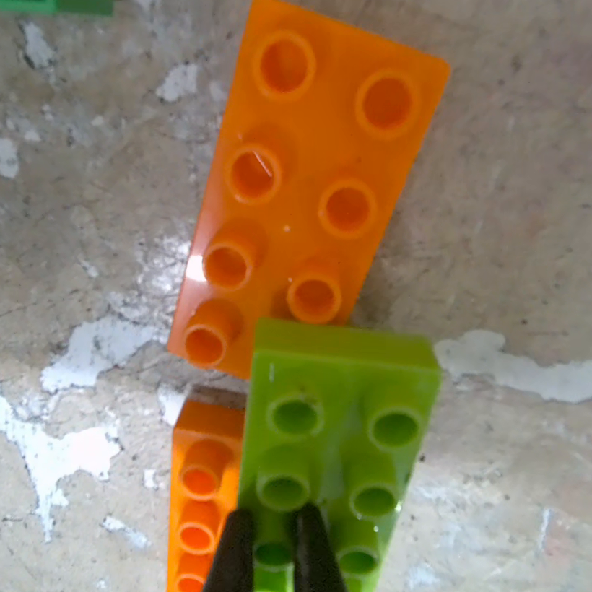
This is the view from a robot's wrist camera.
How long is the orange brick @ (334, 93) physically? around 6.1cm
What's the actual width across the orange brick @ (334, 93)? That'd be about 3.0cm.
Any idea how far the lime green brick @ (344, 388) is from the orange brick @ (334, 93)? It comes to 4.4cm.
